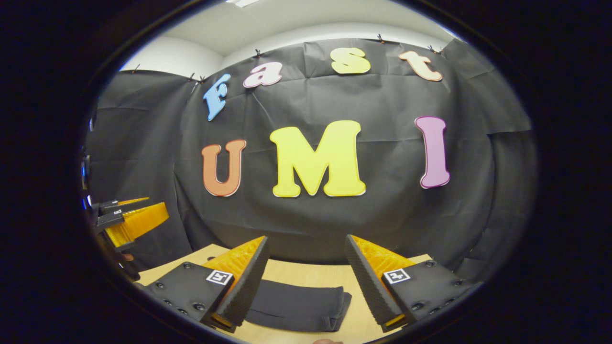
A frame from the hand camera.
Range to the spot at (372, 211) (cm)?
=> Depth: 53.6 cm.
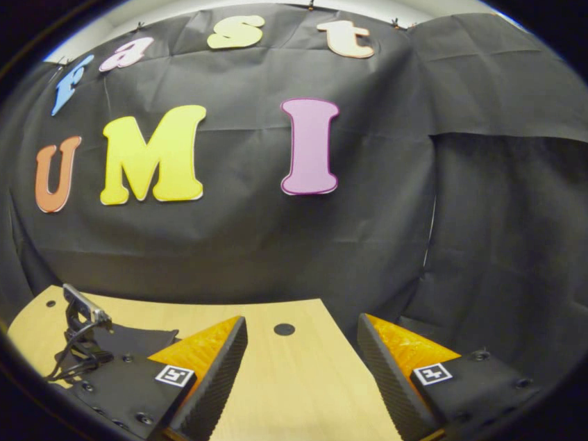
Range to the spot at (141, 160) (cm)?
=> Depth: 53.2 cm.
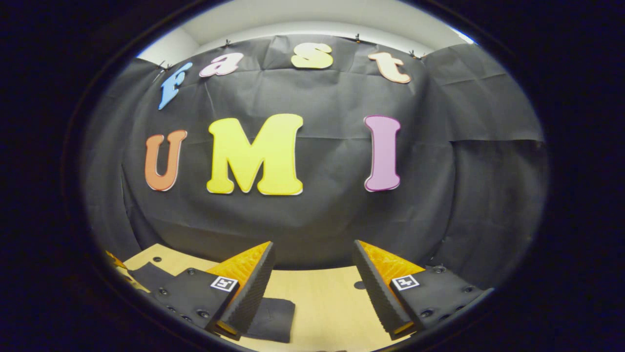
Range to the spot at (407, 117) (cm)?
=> Depth: 54.6 cm.
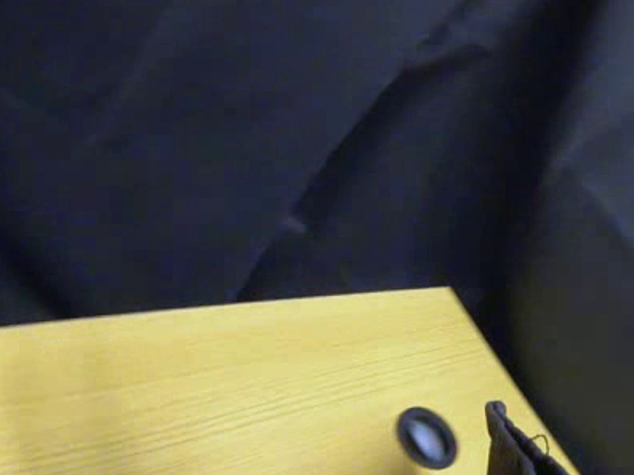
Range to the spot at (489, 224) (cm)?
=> Depth: 49.6 cm.
